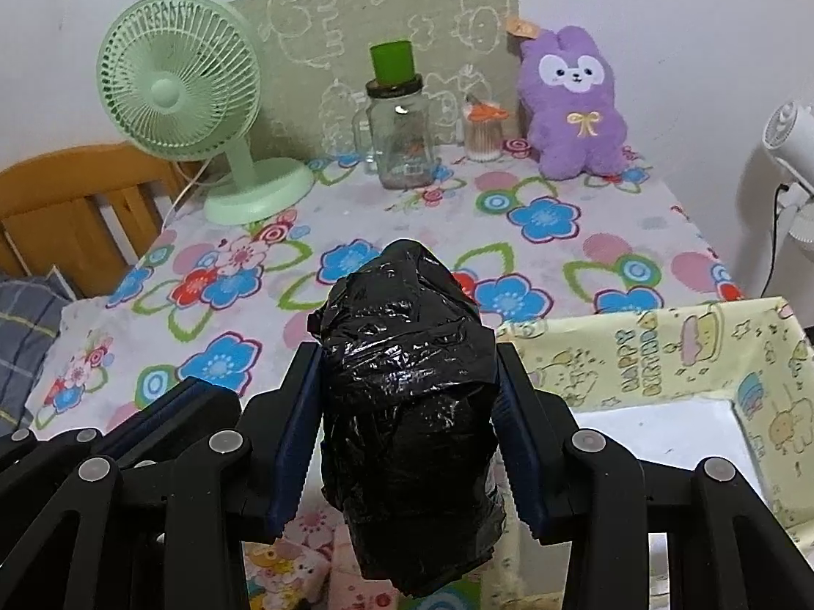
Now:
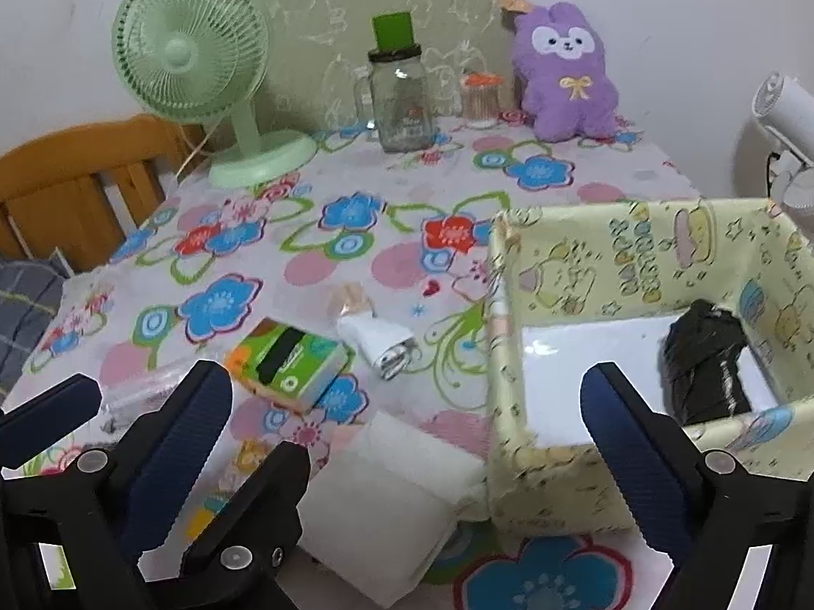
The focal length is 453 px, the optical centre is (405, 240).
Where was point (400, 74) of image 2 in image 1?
[400, 110]
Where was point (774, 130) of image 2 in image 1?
[784, 163]
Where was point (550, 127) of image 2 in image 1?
[556, 164]
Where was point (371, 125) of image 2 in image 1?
[370, 157]
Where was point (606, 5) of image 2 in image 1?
[616, 28]
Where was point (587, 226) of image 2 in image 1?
[592, 336]
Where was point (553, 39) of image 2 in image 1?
[561, 70]
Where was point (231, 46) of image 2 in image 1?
[222, 85]
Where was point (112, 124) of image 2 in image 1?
[105, 147]
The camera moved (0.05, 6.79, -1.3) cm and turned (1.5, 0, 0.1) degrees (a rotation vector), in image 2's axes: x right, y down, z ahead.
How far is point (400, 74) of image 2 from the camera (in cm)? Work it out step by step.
In image 1: (400, 110)
Lens distortion: too large to triangulate
Depth by eye: about 55.4 cm
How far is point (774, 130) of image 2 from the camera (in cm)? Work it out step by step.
In image 1: (784, 163)
Lens distortion: too large to triangulate
Depth by eye: about 52.8 cm
